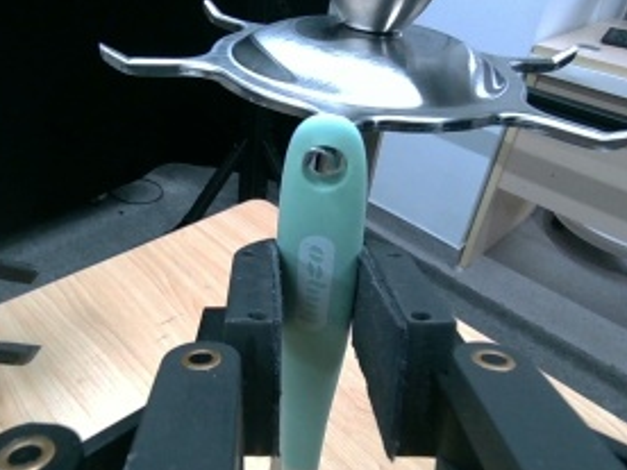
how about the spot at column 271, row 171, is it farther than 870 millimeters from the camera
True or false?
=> true
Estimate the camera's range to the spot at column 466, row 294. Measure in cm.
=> Approximately 158.8 centimeters.
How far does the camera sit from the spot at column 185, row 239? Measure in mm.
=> Roughly 704 millimeters.
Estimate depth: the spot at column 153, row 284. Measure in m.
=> 0.619 meters, roughly.
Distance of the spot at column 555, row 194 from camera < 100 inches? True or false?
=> true
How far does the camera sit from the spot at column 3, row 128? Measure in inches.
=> It's about 53.2 inches away.
